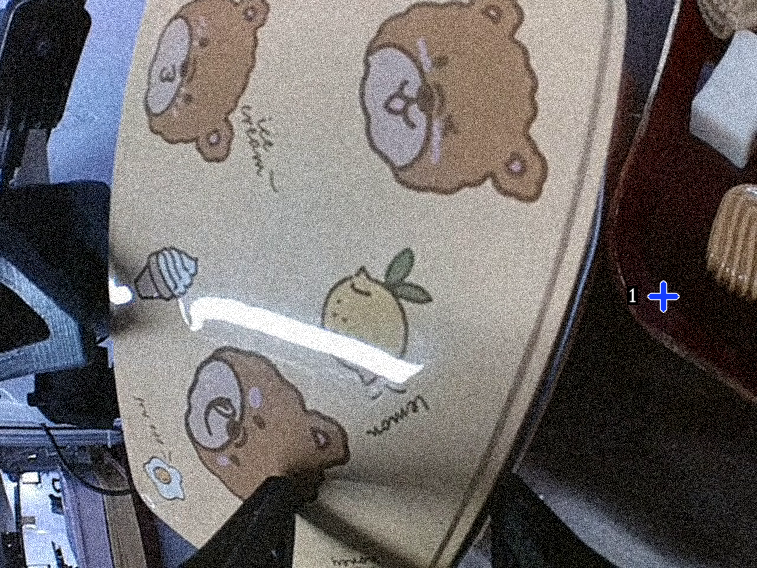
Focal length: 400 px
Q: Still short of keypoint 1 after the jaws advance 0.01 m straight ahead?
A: yes
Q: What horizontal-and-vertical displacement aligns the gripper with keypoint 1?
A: 0.077 m to the right, then 0.045 m up
